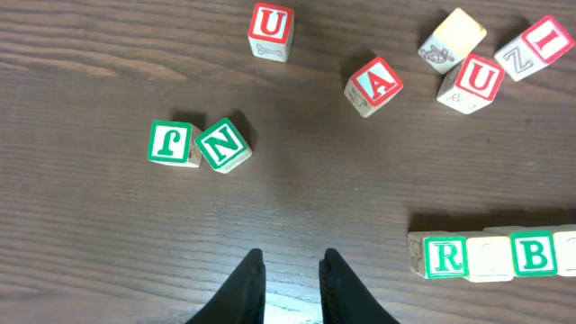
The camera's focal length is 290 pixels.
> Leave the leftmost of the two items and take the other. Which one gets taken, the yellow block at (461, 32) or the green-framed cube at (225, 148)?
the yellow block
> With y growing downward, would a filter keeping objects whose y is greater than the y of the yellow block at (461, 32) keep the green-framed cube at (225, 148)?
yes
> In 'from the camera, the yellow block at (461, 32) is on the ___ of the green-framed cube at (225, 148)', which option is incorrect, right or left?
left
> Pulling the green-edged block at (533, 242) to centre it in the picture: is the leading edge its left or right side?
left
